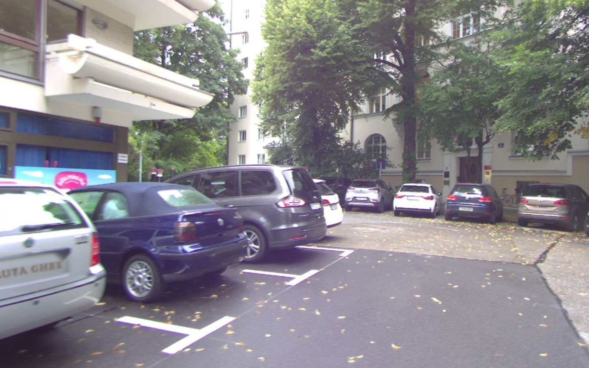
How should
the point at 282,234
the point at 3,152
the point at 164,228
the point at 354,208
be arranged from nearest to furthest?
the point at 164,228 < the point at 282,234 < the point at 3,152 < the point at 354,208

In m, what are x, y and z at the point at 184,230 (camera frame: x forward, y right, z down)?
(4.72, -1.30, 0.52)

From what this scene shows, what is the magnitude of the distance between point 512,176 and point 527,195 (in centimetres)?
1088

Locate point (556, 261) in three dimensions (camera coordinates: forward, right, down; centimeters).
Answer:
(719, 470, 134)

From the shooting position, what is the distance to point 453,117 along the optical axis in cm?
1771

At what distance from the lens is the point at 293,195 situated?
7.09 metres

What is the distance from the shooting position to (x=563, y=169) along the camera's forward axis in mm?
21416

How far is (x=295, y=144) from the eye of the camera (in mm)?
27519

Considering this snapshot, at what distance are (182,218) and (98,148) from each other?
7.22 metres

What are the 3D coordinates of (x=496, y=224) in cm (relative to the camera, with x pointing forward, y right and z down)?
(1326, 669, 129)

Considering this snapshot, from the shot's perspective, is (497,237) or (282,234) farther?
(497,237)

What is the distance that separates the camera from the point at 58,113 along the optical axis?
9.47 metres

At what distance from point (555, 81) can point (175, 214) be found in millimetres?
12394

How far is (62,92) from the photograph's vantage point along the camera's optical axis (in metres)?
8.83

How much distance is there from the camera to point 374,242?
9089mm

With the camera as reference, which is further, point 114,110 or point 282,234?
point 114,110

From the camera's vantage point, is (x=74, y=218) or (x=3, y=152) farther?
(x=3, y=152)

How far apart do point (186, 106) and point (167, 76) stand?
100 cm

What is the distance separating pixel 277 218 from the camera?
6.98 m

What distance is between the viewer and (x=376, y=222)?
13.2 metres

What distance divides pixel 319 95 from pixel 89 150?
1439 cm

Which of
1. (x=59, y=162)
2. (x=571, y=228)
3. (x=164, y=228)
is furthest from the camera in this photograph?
(x=571, y=228)

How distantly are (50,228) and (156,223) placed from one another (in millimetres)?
1709
